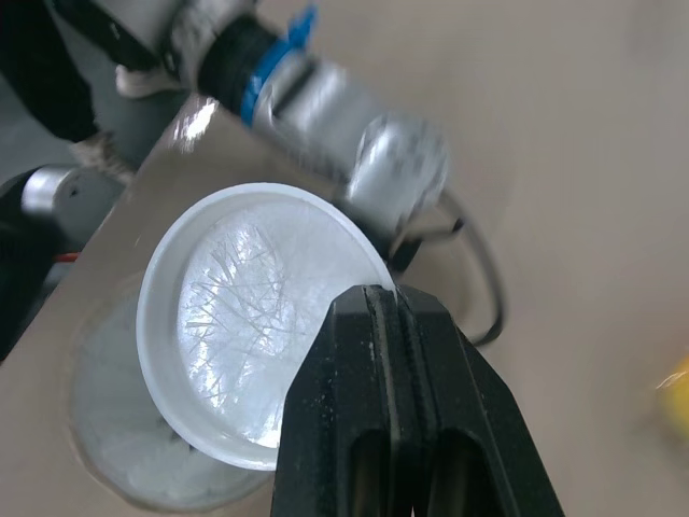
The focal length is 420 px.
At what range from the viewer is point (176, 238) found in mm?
116

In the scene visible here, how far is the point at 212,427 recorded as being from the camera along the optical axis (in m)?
0.114

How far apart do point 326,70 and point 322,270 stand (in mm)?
156

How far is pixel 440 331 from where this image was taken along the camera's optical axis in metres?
0.070

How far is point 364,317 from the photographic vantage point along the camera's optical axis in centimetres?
7.4

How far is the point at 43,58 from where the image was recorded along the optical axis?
859 millimetres

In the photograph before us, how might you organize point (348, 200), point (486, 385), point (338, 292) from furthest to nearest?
point (348, 200)
point (338, 292)
point (486, 385)

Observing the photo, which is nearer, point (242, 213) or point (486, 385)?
point (486, 385)

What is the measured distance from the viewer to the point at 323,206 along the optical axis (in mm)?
110

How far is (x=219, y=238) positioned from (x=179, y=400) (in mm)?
46

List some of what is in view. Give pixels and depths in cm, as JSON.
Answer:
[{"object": "lid", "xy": [248, 311], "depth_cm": 11.9}]

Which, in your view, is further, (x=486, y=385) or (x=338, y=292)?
(x=338, y=292)

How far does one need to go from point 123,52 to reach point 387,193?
168mm

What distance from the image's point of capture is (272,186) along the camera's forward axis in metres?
0.113

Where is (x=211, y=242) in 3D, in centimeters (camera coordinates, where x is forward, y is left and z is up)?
(12.0, 3.8, 0.5)

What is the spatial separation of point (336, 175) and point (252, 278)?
0.123 meters

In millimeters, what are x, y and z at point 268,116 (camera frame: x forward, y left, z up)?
(223, 41, 76)

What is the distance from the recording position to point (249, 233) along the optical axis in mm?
118
